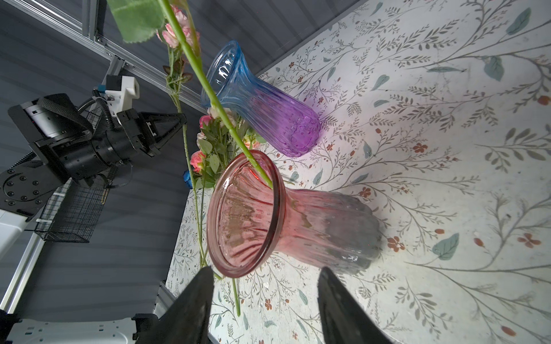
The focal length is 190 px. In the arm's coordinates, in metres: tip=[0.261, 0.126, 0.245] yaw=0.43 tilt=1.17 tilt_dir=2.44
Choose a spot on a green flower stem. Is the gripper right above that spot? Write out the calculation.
Green flower stem: at (176, 30)
Spot straight below the gripper: (397, 280)
Gap right in the image ≈ 0.004 m
Gap up in the image ≈ 0.108 m
Image right, in the arm's axes = (cos(yaw), sin(yaw)) = (cos(0.43), sin(0.43)) = (0.909, 0.417)
Image up, in the arm's axes = (-sin(yaw), cos(yaw)) = (-0.417, 0.909)
Move = gap right × image right + gap up × image up = 0.004 × (0.909, 0.417) + 0.108 × (-0.417, 0.909) = (-0.041, 0.100) m
Target = tip + move = (0.261, 0.126) + (-0.041, 0.100) = (0.220, 0.226) m
Length of the move = √((-0.041)² + 0.100²) = 0.108 m
Lined up (within 0.02 m)? 0.108 ≥ 0.02, so no
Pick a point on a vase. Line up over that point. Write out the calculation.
Vase: at (285, 122)
Spot straight below the gripper: (397, 280)
Gap right in the image ≈ -0.078 m
Gap up in the image ≈ 0.227 m
Image right, in the arm's axes = (cos(yaw), sin(yaw)) = (cos(0.43), sin(0.43)) = (0.909, 0.417)
Image up, in the arm's axes = (-sin(yaw), cos(yaw)) = (-0.417, 0.909)
Move = gap right × image right + gap up × image up = -0.078 × (0.909, 0.417) + 0.227 × (-0.417, 0.909) = (-0.166, 0.174) m
Target = tip + move = (0.261, 0.126) + (-0.166, 0.174) = (0.095, 0.300) m
Length of the move = √((-0.166)² + 0.174²) = 0.240 m
Lined up before the move (within 0.02 m)? 0.240 ≥ 0.02, so no
